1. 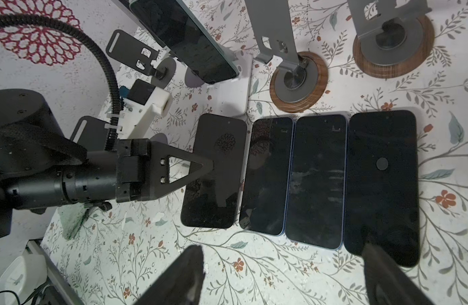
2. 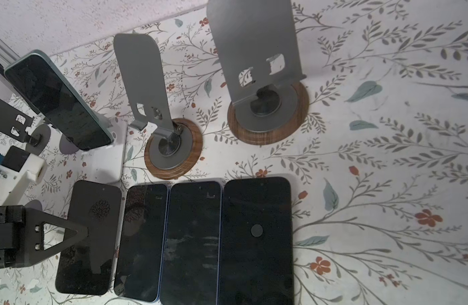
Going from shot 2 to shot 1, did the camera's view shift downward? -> yes
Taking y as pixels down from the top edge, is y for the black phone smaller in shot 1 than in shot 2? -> yes
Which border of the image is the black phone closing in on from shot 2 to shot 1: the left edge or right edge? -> right edge
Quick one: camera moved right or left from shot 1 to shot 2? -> right
